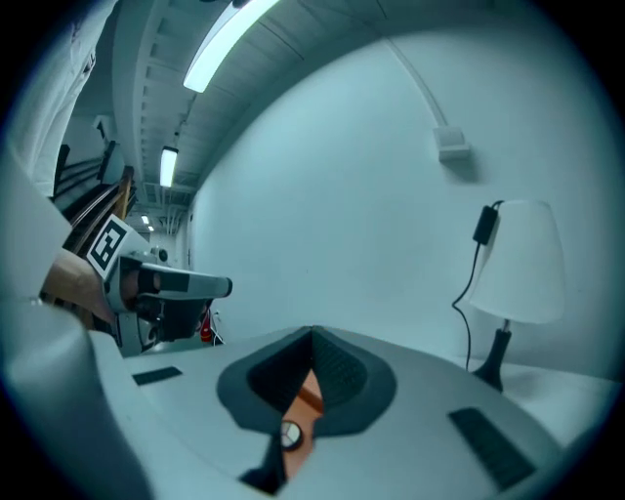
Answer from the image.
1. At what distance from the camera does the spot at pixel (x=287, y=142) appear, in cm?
The depth is 68.0 centimetres.
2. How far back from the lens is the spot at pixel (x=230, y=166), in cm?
About 115.8 centimetres from the camera.
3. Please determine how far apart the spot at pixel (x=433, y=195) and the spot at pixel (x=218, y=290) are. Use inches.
They're about 19.9 inches apart.
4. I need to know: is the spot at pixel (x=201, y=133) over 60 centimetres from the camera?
Yes
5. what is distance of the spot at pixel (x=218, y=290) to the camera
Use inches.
About 5.8 inches from the camera.
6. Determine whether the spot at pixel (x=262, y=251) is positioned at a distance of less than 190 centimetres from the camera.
Yes
